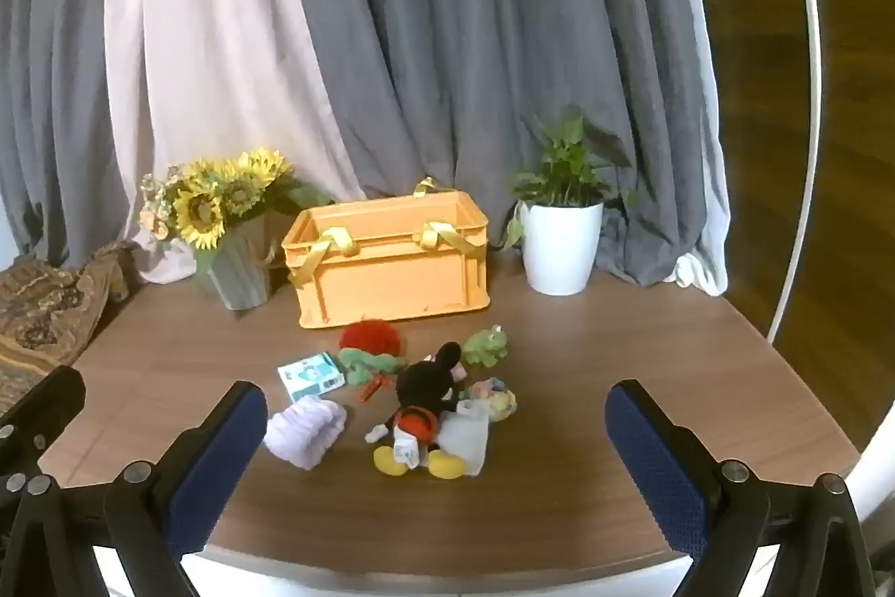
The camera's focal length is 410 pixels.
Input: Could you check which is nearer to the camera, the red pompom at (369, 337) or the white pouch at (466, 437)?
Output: the white pouch
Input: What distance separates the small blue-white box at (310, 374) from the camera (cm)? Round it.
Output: around 47 centimetres
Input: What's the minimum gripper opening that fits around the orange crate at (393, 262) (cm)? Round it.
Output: around 28 centimetres
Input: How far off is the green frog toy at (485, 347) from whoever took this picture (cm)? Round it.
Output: around 50 centimetres
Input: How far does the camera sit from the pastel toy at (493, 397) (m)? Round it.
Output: around 0.41 metres
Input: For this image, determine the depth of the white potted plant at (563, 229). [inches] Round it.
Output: around 23 inches
